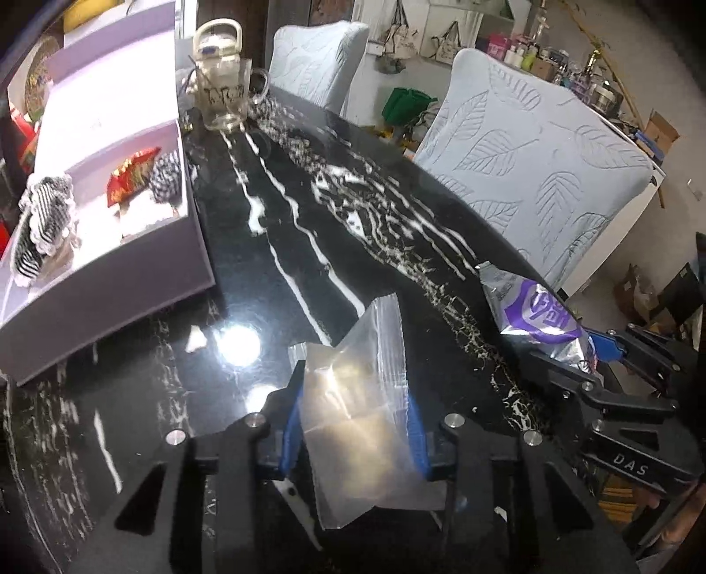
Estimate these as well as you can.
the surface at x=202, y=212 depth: 0.204 m
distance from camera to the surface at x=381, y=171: 0.277 m
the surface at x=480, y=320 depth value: 0.175 m
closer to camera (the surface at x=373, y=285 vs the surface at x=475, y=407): the surface at x=475, y=407
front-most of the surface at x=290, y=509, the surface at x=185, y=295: the surface at x=290, y=509
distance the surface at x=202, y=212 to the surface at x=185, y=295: 0.092 m
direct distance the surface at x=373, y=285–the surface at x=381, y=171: 0.165 m
